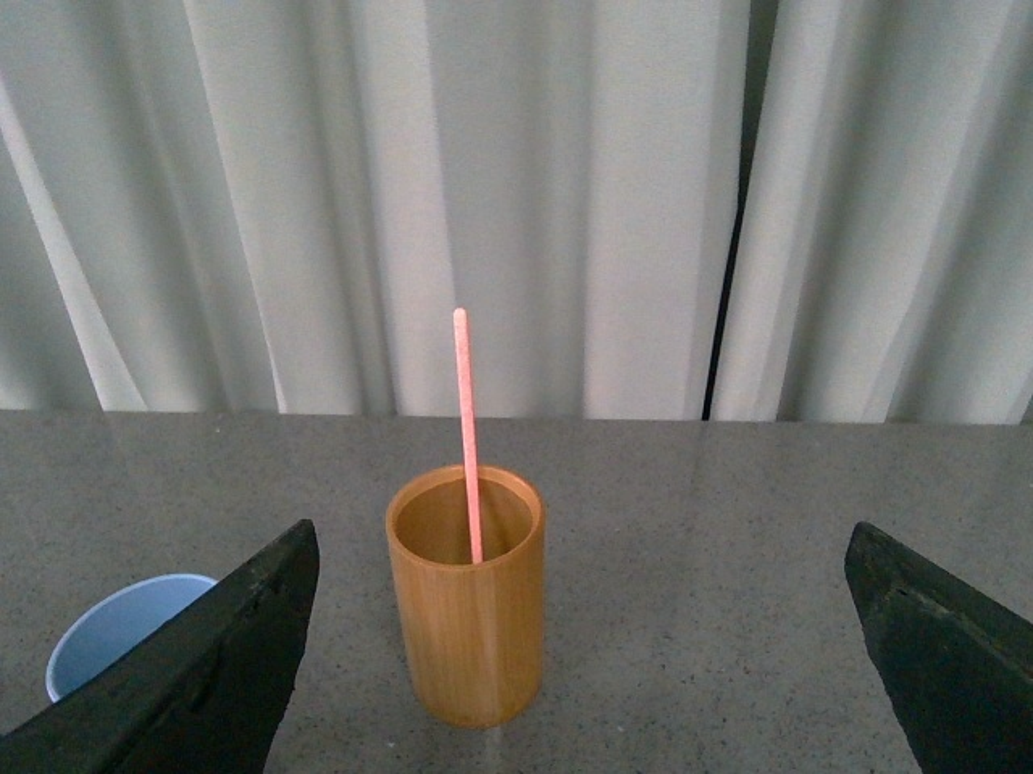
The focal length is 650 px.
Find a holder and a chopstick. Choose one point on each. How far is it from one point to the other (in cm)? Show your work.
Holder: at (468, 631), depth ≈ 31.8 cm
Chopstick: at (465, 428), depth ≈ 35.2 cm
Gap in the image plane ≈ 9.9 cm
Depth gap = 35.2 - 31.8 = 3.4 cm
Total distance = √(gap in the image plane² + depth gap²) = √(9.9² + 3.4²) = 10.5 cm
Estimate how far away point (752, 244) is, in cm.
55.6
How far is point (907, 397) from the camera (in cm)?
66.4
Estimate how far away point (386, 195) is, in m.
0.548
